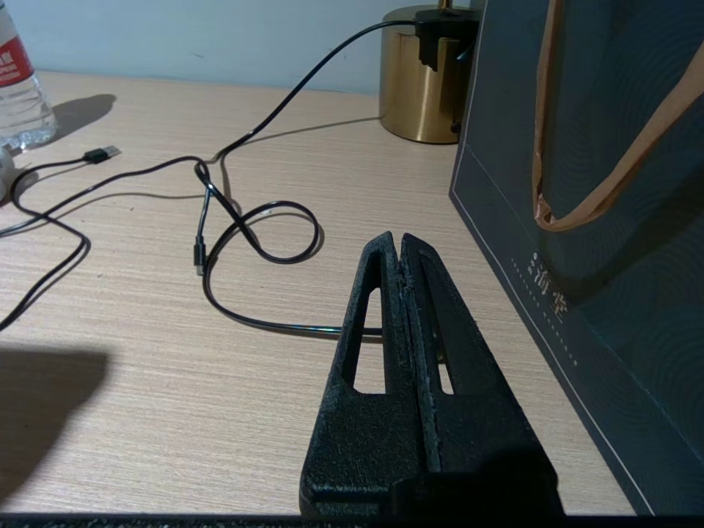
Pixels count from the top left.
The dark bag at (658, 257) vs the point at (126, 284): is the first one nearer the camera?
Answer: yes
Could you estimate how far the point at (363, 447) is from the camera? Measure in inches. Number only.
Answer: 2.8
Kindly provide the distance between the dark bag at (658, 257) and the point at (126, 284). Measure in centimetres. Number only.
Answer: 31.0
